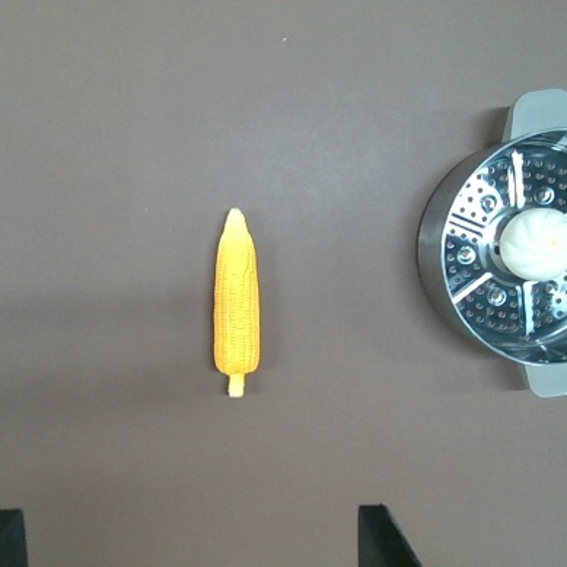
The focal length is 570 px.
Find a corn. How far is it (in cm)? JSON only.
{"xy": [235, 270], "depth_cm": 59.9}
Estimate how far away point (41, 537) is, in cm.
69.0
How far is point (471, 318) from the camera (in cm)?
63.7
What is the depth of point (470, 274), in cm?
62.9
